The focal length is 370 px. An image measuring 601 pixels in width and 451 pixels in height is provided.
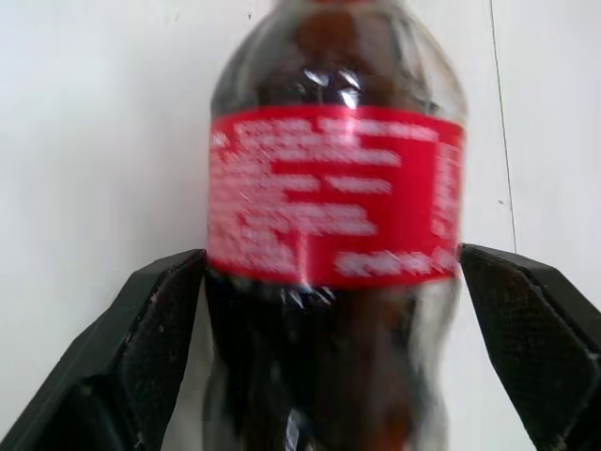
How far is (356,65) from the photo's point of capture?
68 millimetres

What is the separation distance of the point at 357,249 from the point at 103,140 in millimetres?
71

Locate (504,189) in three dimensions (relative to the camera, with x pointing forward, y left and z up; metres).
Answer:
(0.191, -0.108, 0.019)

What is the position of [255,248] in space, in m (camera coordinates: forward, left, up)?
(0.070, 0.008, -0.004)

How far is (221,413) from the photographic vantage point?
8.2 centimetres

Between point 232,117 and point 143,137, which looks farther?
point 143,137

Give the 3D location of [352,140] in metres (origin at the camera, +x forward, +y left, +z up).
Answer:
(0.065, -0.010, 0.015)

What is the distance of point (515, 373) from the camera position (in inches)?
3.00

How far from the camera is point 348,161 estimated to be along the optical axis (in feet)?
0.215

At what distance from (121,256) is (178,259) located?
0.078 ft

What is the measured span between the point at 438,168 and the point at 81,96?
0.288 ft

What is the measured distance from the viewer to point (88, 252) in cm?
9.3

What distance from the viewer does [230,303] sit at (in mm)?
75

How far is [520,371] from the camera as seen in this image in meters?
0.074

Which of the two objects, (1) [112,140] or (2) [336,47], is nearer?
(2) [336,47]

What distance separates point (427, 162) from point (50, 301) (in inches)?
3.71

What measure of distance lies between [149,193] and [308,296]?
0.186 ft

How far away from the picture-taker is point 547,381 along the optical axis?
67mm

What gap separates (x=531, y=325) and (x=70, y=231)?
0.105m

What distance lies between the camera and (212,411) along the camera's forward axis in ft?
0.284

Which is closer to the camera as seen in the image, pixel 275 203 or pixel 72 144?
pixel 275 203
